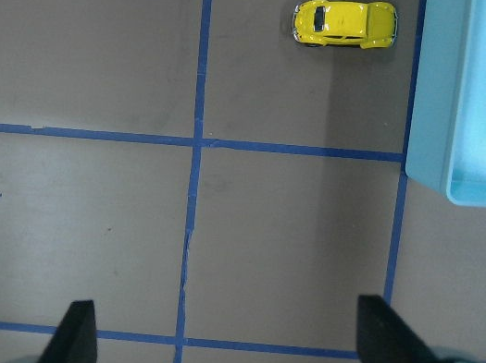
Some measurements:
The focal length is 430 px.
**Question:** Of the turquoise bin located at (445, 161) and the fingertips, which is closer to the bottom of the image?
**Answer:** The fingertips are nearer the bottom of the image than the turquoise bin located at (445, 161).

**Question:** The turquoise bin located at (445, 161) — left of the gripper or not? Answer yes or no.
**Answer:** No

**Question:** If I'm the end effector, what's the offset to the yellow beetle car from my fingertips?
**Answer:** The yellow beetle car is 12.5 centimeters to the right, 16.8 centimeters up and 30.9 centimeters forward.

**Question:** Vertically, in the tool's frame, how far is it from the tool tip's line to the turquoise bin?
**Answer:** Around 2.8 centimeters up, I think.

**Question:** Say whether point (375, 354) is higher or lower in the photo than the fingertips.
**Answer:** Point (375, 354) is lower in the photo.

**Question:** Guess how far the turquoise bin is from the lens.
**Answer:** It's about 39.6 centimeters away.

